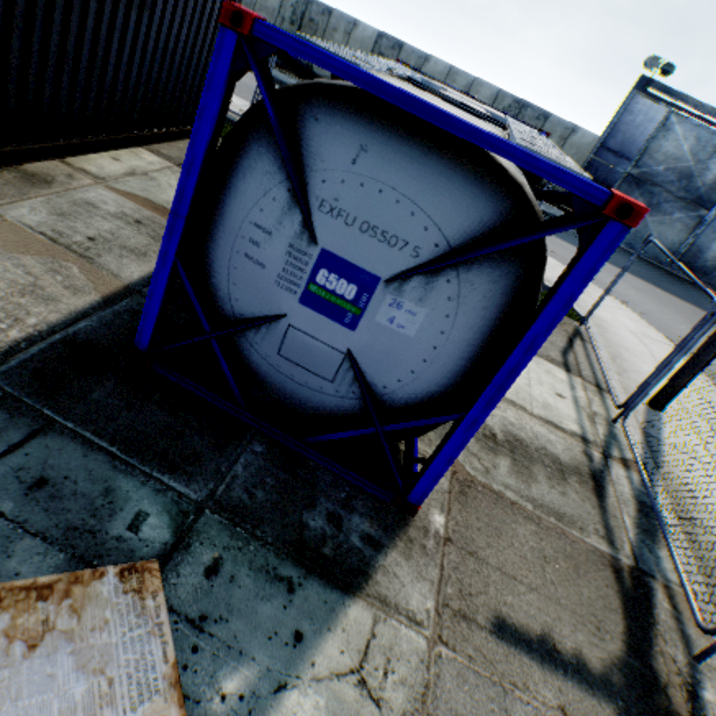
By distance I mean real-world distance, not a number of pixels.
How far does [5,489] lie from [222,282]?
212 centimetres

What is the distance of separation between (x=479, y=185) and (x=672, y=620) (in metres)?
4.46

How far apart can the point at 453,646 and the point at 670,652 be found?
2272 millimetres

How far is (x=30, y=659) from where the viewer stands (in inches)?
106

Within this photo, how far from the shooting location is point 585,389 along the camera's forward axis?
28.9 feet

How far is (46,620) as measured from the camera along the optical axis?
2853mm

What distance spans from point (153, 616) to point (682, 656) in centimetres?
450

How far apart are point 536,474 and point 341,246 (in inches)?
151

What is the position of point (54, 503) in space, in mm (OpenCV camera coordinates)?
(-1994, 947, 3360)

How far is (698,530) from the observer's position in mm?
6782

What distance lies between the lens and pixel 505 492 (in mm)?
5650

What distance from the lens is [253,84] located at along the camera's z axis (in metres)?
19.9

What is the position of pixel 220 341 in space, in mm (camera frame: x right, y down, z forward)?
(-1218, -156, 4521)

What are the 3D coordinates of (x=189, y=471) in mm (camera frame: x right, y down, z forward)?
(-1322, 866, 4046)

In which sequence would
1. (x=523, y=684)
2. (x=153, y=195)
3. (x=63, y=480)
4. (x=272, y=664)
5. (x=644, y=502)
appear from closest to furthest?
(x=272, y=664) < (x=63, y=480) < (x=523, y=684) < (x=644, y=502) < (x=153, y=195)

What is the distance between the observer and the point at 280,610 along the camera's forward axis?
11.6 ft

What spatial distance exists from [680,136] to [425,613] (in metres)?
25.5

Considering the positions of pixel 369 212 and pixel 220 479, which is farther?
pixel 220 479

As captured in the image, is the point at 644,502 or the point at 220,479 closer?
the point at 220,479

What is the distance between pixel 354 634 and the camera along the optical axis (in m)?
3.64

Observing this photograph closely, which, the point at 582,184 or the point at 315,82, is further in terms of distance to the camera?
the point at 315,82

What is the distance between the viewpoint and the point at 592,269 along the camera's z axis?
11.4 ft

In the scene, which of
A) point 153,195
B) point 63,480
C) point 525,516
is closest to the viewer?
point 63,480
